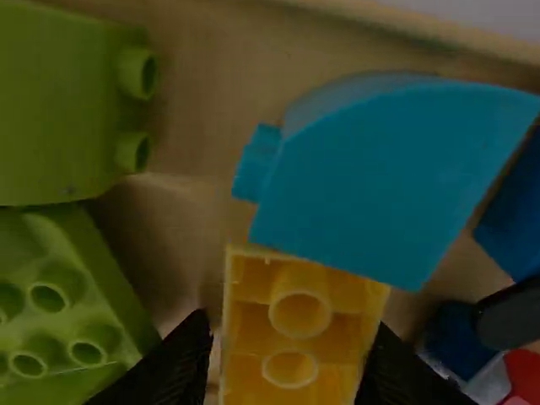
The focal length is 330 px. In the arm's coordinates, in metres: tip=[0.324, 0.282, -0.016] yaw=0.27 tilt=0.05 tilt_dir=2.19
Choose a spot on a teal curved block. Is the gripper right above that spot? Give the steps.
Teal curved block: at (388, 177)
Where the gripper would land: (278, 325)
Error right in the image ≈ 0.016 m
Error up in the image ≈ 0.055 m
Image right, in the arm's axes = (cos(yaw), sin(yaw)) = (cos(0.27), sin(0.27)) = (0.964, 0.267)
Image up, in the arm's axes = (-sin(yaw), cos(yaw)) = (-0.267, 0.964)
Move = error right * image right + error up * image up = 0.016 * (0.964, 0.267) + 0.055 * (-0.267, 0.964) = (0.001, 0.057) m
New position = tip + move = (0.324, 0.282) + (0.001, 0.057) = (0.325, 0.339) m
Distance to move = sqrt(0.001^2 + 0.057^2) = 0.057 m
Lined up (within 0.02 m)? 0.057 >= 0.02, so no
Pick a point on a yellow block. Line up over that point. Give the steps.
Yellow block: at (295, 324)
Where the gripper would land: (278, 325)
Error right in the image ≈ 0.004 m
Error up in the image ≈ 0.022 m
Image right, in the arm's axes = (cos(yaw), sin(yaw)) = (cos(0.27), sin(0.27)) = (0.964, 0.267)
Image up, in the arm's axes = (-sin(yaw), cos(yaw)) = (-0.267, 0.964)
Move = error right * image right + error up * image up = 0.004 * (0.964, 0.267) + 0.022 * (-0.267, 0.964) = (-0.002, 0.022) m
New position = tip + move = (0.324, 0.282) + (-0.002, 0.022) = (0.322, 0.304) m
Distance to move = sqrt((-0.002)^2 + 0.022^2) = 0.022 m
Lined up to begin with (within 0.02 m)? 0.022 >= 0.02, so no
